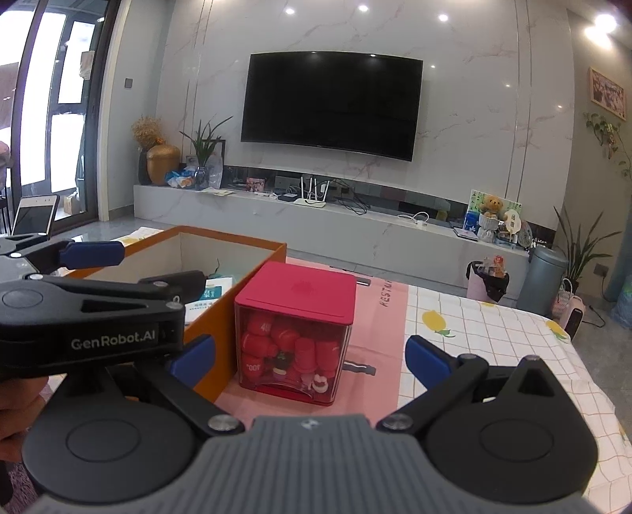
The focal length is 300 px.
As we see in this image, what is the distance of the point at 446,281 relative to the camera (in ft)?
5.345

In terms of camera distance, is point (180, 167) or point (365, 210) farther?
point (180, 167)

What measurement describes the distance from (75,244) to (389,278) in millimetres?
1616

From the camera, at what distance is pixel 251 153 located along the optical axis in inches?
78.32

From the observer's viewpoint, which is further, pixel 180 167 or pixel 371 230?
pixel 180 167

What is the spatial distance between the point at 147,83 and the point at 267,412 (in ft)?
9.162

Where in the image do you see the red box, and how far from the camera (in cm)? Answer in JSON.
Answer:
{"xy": [296, 316], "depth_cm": 26.4}

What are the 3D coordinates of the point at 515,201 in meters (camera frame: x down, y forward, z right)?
(-0.417, 1.559, 1.311)

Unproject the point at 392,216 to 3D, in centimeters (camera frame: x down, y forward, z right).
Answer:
(-30.7, 176.7, 49.1)

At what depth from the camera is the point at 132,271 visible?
379mm

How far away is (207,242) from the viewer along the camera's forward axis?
1.544 ft

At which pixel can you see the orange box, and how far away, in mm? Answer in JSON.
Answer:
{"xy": [213, 312], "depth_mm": 257}

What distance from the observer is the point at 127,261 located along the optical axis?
1.187ft

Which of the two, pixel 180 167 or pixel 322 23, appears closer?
pixel 322 23

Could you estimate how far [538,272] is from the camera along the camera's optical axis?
1.283 meters

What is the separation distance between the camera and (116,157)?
197.9cm

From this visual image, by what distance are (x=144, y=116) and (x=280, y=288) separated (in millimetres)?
2652

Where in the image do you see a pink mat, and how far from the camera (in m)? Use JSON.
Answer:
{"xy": [379, 316], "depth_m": 0.489}

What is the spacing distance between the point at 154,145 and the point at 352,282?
94.78 inches

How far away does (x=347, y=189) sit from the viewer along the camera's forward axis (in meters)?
1.888
